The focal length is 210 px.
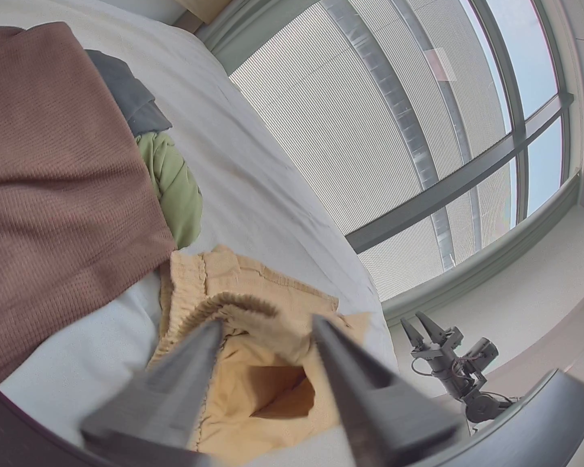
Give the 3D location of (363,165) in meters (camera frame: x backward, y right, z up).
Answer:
(-1.235, 0.448, 0.412)

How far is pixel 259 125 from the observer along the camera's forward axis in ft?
2.679

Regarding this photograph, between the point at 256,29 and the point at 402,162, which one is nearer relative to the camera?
the point at 256,29

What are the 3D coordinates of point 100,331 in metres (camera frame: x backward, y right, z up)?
(-0.083, -0.105, -0.059)

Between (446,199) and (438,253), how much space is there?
1.645ft

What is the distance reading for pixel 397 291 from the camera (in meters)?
1.737

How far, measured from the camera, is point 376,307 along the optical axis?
1215 millimetres

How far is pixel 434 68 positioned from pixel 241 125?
3.835ft

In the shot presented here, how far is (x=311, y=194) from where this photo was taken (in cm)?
107.4

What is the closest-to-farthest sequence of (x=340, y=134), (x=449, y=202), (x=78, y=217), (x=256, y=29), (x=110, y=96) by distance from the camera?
(x=78, y=217) < (x=110, y=96) < (x=256, y=29) < (x=340, y=134) < (x=449, y=202)

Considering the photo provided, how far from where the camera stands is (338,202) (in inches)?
54.66

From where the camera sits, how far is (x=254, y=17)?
63.1cm

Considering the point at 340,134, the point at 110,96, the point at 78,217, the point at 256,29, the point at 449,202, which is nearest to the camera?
the point at 78,217

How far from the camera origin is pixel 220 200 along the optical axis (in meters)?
0.308

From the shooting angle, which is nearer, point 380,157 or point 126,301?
point 126,301

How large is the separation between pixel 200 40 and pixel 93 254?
1.134 m

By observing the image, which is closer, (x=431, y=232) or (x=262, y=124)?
(x=262, y=124)

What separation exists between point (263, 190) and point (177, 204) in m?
0.310

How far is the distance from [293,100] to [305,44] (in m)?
0.313

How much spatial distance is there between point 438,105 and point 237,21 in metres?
1.220

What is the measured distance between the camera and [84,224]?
0.090 m

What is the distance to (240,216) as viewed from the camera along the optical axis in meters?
0.339

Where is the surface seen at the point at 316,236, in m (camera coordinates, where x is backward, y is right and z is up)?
(-0.716, 0.084, -0.009)
